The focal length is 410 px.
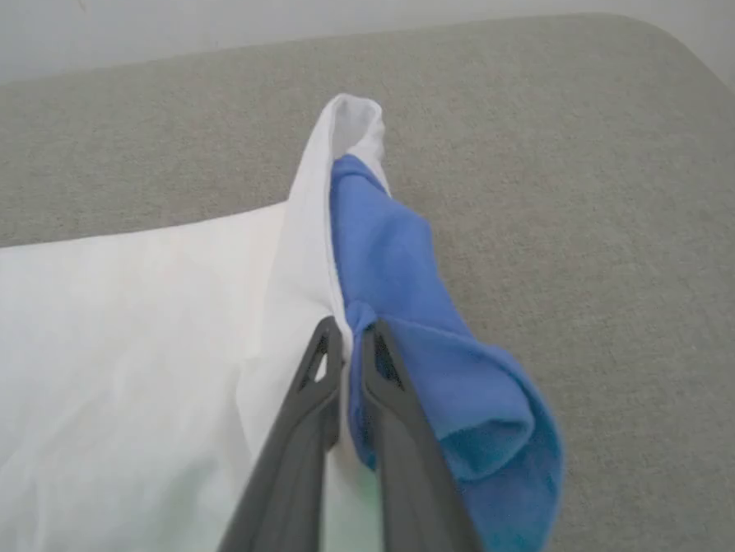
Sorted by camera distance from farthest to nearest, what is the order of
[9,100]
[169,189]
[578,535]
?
[9,100]
[169,189]
[578,535]

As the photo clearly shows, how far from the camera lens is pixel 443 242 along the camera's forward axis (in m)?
0.217

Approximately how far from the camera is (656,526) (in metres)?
0.162

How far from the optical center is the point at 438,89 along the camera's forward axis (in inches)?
11.46

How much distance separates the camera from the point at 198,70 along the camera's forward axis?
1.014ft

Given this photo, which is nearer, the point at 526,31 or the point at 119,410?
the point at 119,410

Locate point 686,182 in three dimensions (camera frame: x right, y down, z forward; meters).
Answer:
(0.194, -0.057, 0.248)

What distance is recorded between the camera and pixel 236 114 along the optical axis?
274mm

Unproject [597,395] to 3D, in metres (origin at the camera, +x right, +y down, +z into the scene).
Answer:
(0.103, 0.054, 0.184)

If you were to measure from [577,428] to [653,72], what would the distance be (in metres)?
0.291

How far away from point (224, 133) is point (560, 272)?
8.65 inches

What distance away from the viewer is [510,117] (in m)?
0.275

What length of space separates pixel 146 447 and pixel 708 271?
0.284m

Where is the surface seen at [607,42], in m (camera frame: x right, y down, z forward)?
(0.200, -0.195, 0.338)

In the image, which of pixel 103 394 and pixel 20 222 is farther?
pixel 20 222

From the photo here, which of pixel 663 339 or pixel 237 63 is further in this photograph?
pixel 237 63

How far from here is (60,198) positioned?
231 mm

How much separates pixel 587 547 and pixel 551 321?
9.4 centimetres

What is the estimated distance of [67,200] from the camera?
230 mm

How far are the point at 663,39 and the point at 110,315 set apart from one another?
0.461 meters

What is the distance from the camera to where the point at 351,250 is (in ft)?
0.436

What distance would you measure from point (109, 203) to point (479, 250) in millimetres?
211

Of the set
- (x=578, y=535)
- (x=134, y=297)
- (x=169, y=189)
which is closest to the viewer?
(x=578, y=535)
